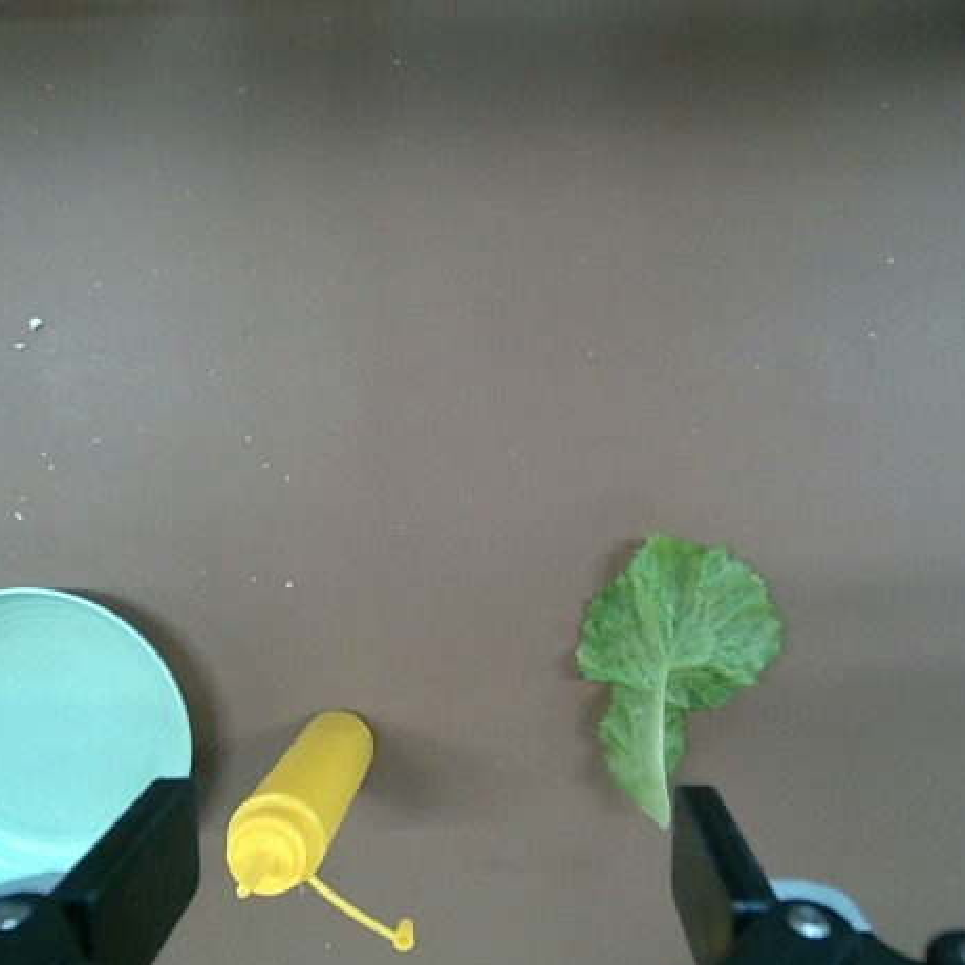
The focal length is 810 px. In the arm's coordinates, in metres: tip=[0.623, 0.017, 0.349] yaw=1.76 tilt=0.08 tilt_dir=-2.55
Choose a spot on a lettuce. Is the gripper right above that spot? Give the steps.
Lettuce: at (676, 651)
Where the gripper would land: (491, 578)
Error right in the picture ≈ 0.113 m
Error up in the picture ≈ -0.043 m
Picture right, in the arm's axes = (cos(yaw), sin(yaw)) = (cos(1.76), sin(1.76)) = (-0.188, 0.982)
Picture up, in the arm's axes = (-sin(yaw), cos(yaw)) = (-0.982, -0.188)
Move = error right × picture right + error up × picture up = 0.113 × (-0.188, 0.982) + (-0.043) × (-0.982, -0.188) = (0.021, 0.119) m
Target = tip + move = (0.623, 0.017) + (0.021, 0.119) = (0.644, 0.136) m
Distance to move = √(0.021² + 0.119²) = 0.121 m
Lined up (within 0.02 m)? 0.121 ≥ 0.02, so no
